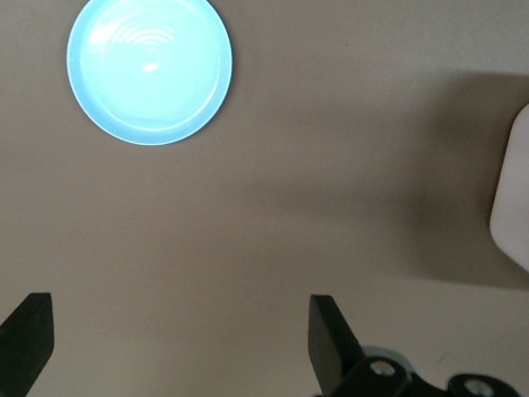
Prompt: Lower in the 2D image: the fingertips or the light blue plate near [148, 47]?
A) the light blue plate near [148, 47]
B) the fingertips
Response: B)

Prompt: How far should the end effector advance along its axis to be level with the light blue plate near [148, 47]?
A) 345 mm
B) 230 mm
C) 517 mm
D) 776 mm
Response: A)

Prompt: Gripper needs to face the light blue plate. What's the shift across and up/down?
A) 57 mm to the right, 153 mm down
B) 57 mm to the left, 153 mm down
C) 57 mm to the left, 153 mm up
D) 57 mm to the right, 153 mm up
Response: C)

